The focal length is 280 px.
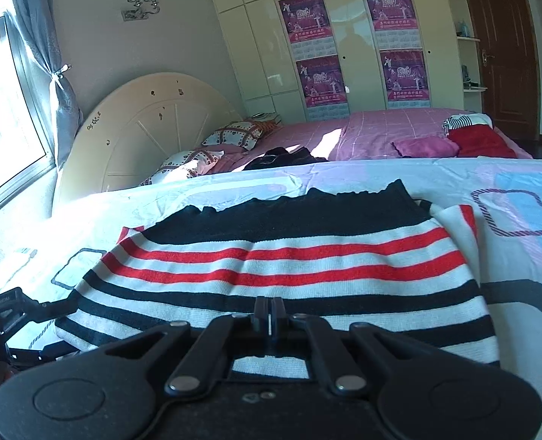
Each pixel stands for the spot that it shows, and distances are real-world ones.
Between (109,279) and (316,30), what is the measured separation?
248.0 cm

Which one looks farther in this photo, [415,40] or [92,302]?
[415,40]

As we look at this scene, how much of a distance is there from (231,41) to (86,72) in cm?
158.5

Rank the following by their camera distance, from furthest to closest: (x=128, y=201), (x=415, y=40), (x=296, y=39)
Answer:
(x=296, y=39), (x=415, y=40), (x=128, y=201)

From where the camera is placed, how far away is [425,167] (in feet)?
1.274

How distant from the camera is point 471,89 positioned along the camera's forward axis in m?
1.930

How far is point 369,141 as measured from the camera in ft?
3.959

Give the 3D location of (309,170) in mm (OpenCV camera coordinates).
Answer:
(65, -84, 473)

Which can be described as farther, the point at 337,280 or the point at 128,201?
the point at 128,201

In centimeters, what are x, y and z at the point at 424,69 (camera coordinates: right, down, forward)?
(129.5, -130.3, 189.5)

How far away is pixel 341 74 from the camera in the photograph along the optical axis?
219.1 cm

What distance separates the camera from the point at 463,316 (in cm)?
15.8

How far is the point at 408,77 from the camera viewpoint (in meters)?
1.994

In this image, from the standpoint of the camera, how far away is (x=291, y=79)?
2.354 metres

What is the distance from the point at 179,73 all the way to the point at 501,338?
2082 millimetres

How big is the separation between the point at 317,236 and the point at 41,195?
4.254 feet

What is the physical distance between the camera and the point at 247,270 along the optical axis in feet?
0.863
